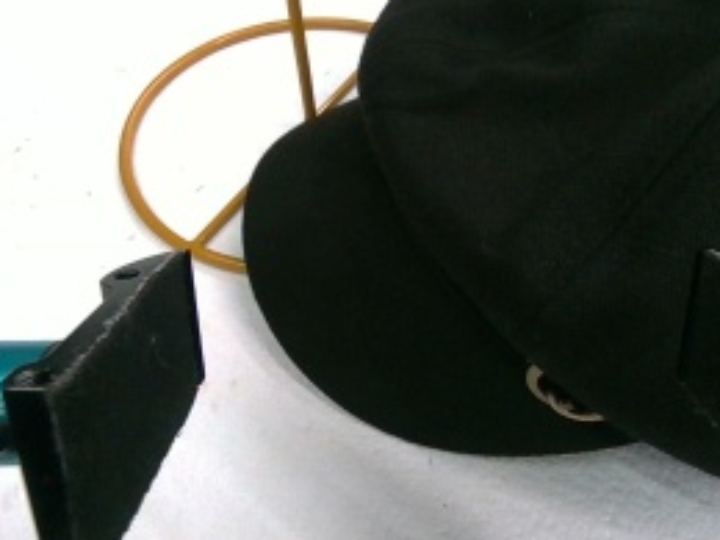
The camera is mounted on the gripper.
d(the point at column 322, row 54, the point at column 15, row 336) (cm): 18.3
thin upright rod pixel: column 294, row 12
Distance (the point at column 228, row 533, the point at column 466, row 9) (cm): 16.8
